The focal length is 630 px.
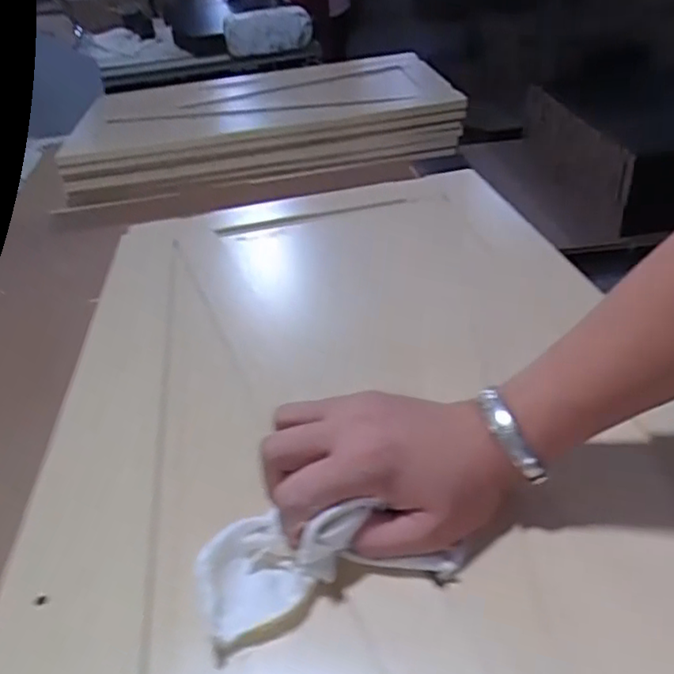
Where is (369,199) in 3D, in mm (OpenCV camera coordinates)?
(36, -152, 699)

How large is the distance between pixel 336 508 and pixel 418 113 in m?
0.916

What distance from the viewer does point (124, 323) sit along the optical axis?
0.529 meters

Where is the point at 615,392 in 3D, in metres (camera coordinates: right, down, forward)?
(0.127, 0.026, 0.288)

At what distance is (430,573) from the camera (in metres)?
0.305

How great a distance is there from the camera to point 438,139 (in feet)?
3.706

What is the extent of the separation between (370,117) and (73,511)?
84.7 centimetres

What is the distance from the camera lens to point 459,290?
58.0cm

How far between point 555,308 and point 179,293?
1.077ft

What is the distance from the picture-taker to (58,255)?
85.7cm

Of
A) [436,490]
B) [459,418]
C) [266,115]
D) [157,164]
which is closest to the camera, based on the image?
[436,490]

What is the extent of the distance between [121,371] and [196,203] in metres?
0.685

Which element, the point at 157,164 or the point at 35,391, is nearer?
the point at 35,391

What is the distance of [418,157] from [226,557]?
95.3cm

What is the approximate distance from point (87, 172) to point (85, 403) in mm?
711

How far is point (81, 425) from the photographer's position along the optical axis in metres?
0.428

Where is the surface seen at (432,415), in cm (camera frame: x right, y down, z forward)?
(5.0, 4.2, 33.3)

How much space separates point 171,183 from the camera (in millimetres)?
1075

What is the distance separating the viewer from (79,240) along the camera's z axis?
867mm

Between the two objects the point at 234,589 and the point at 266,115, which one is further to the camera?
the point at 266,115

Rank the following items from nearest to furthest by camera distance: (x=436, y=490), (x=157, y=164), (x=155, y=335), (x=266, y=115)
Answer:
(x=436, y=490)
(x=155, y=335)
(x=157, y=164)
(x=266, y=115)

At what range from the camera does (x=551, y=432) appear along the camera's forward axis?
30.6 cm
